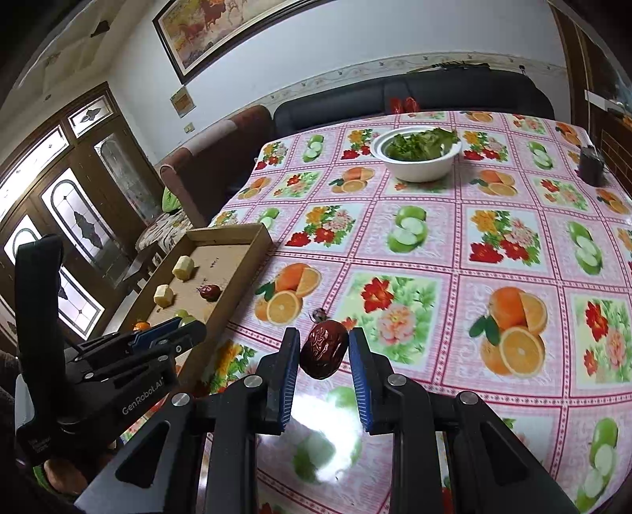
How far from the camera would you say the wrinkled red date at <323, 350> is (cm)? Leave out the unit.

11.4

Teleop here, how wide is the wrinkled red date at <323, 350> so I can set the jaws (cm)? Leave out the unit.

2.0

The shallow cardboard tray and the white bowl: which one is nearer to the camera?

white bowl

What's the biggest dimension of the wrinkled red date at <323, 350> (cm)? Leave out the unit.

3.1

